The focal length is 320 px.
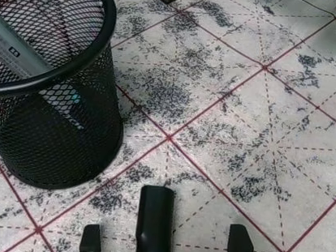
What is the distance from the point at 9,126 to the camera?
0.141m

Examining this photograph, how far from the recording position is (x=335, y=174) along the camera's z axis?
0.208 meters

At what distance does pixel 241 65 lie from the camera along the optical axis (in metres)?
0.260

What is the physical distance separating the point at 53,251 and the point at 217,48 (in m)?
0.197

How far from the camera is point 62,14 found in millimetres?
185

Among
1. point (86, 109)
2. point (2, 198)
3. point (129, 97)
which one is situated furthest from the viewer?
point (129, 97)

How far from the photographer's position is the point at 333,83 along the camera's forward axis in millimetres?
253

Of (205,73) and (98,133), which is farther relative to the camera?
(205,73)

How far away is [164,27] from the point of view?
0.930 ft

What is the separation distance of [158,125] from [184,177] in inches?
1.69

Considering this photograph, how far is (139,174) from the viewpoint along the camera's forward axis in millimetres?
203

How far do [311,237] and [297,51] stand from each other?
0.155 m

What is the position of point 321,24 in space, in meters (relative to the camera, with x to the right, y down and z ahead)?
(0.137, -0.090, 0.293)

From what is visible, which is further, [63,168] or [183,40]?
[183,40]

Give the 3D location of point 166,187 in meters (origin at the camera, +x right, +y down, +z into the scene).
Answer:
(-0.001, 0.035, 0.180)

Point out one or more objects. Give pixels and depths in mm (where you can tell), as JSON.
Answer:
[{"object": "pen holder", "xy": [47, 134], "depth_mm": 151}, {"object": "water-based marker", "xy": [156, 215]}]

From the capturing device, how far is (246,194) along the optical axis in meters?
0.199

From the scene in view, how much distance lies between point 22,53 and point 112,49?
0.114m
